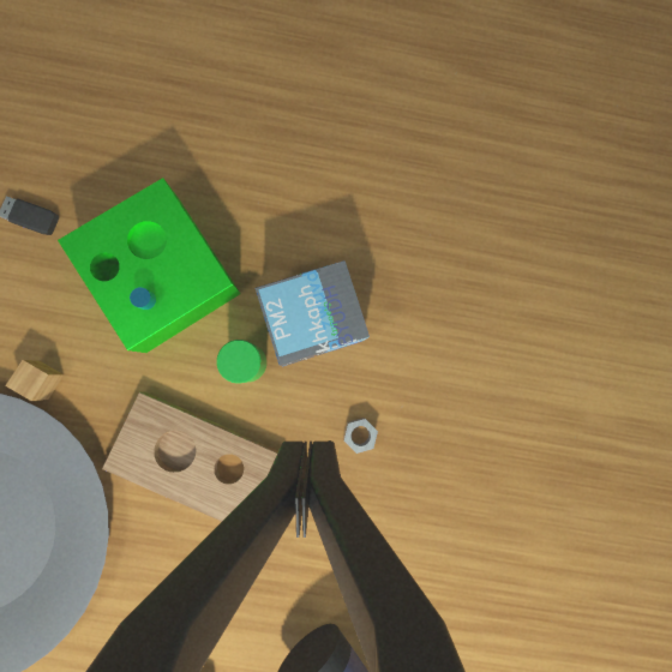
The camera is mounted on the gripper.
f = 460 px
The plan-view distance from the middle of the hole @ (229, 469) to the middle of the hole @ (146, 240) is 19 cm.
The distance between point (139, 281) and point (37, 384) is 12 cm.
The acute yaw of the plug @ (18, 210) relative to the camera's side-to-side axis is 20°.
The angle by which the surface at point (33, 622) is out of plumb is 73°.
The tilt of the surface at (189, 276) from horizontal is 0°.
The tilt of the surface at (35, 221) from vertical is 88°.
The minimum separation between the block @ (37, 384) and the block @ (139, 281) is 7 cm.
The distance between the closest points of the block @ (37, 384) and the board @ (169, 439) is 7 cm.
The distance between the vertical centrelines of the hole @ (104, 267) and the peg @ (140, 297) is 4 cm.
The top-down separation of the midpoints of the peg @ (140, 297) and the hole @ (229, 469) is 15 cm.
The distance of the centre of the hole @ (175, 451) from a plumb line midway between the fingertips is 12 cm.
